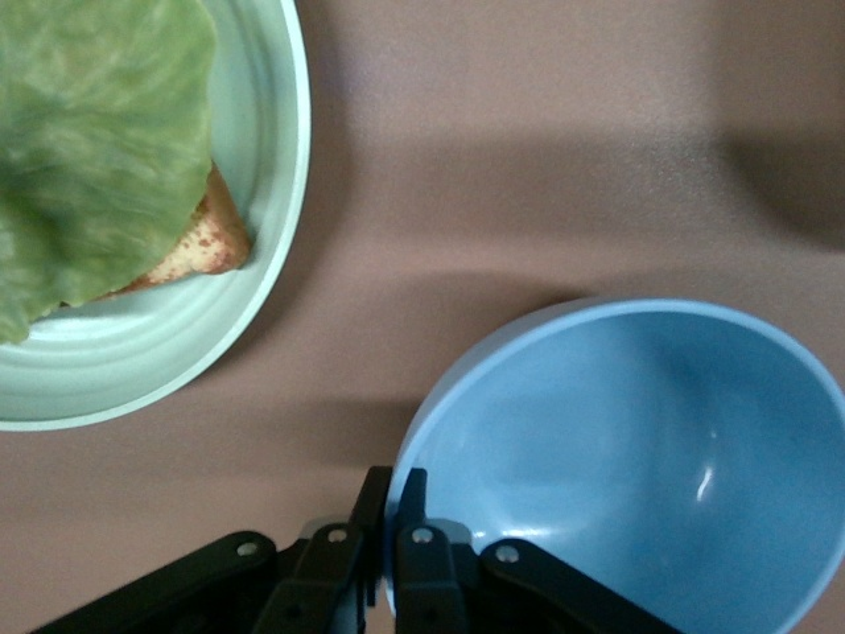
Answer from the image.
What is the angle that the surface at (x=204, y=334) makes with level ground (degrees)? Roughly 58 degrees.
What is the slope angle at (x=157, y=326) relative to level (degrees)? Roughly 27 degrees.
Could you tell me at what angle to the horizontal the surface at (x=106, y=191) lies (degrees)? Roughly 25 degrees.
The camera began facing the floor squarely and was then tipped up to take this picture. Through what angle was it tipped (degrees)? Roughly 16 degrees.
